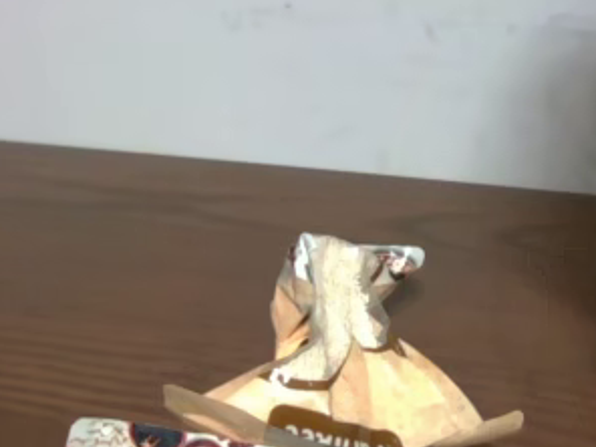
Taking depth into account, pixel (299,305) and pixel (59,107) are 40.3cm apart.
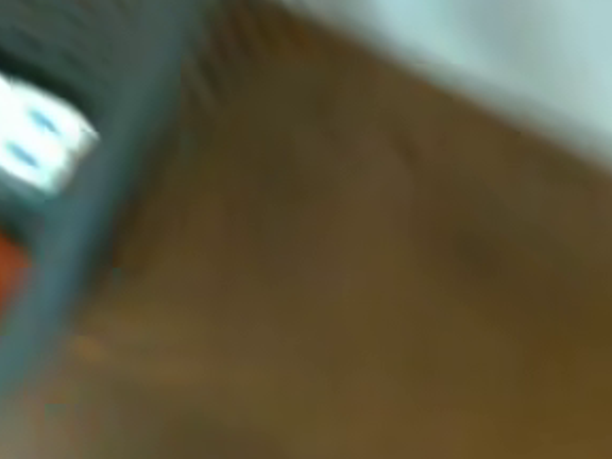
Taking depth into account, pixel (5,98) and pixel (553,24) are 41.2cm apart.
